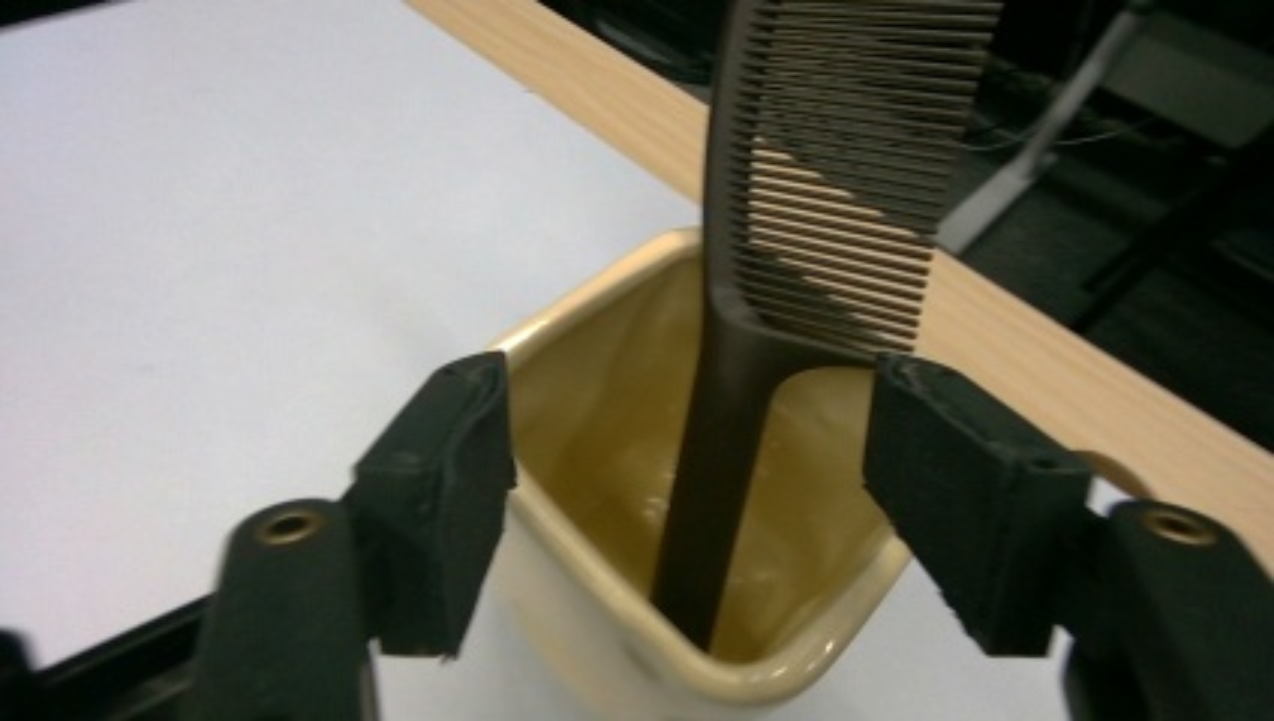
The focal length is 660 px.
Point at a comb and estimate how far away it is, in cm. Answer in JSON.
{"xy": [845, 76], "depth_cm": 10.4}
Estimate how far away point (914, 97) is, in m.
0.10
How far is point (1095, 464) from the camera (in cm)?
28.1
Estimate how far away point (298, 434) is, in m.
0.23
